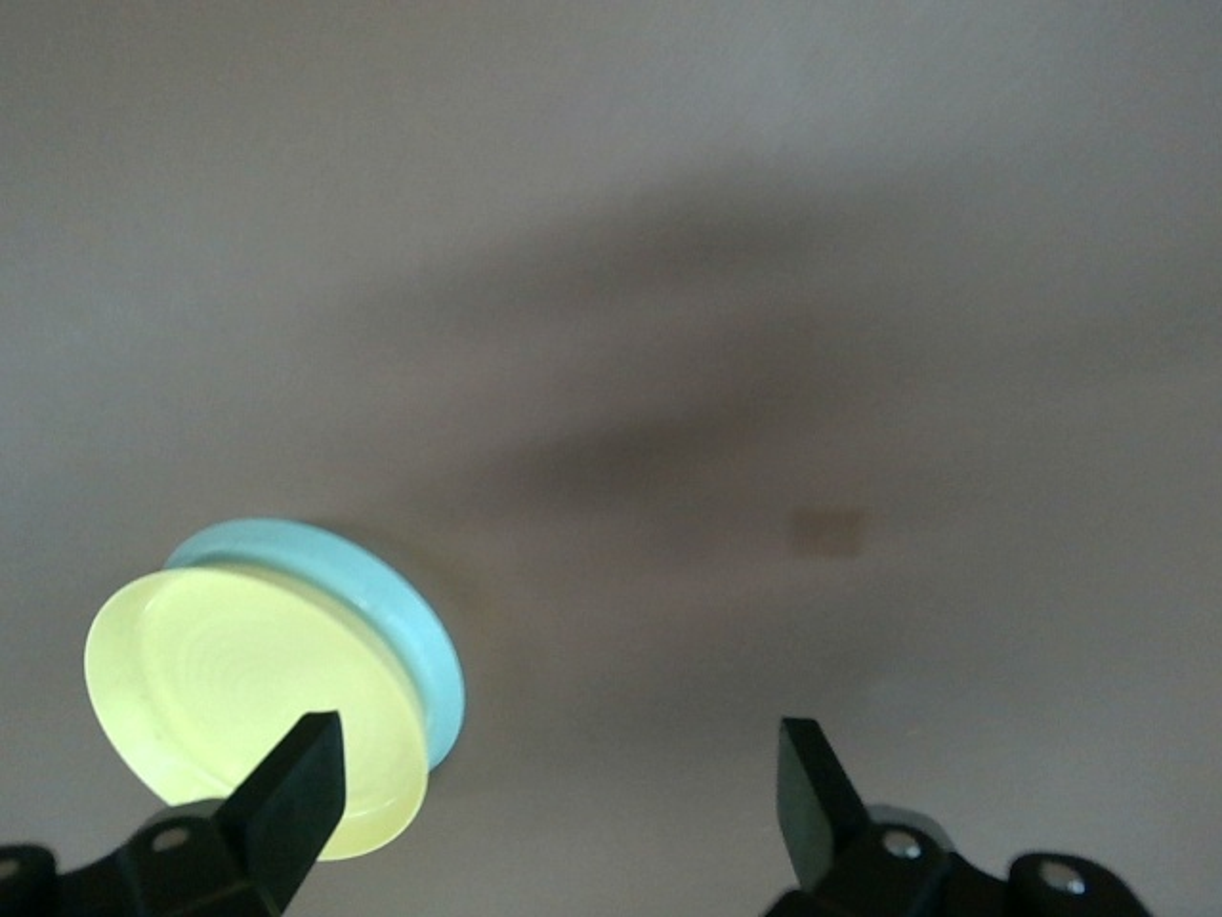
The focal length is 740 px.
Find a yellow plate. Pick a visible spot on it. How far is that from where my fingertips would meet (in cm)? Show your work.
Where the fingertips would meet: at (567, 730), depth ≈ 16.4 cm
Yellow plate: at (205, 658), depth ≈ 37.4 cm
Ahead = object depth - fingertip depth = 37.4 - 16.4 = 21.0 cm
Right of the fingertips ≈ -19.9 cm
Down from the fingertips ≈ 4.1 cm
Straight-line distance = √(ahead² + right² + down²) = √(21.0² + (-19.9)² + 4.1²) = 29.2 cm
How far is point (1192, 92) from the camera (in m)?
0.238
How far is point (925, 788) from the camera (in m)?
0.356
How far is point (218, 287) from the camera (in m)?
0.326
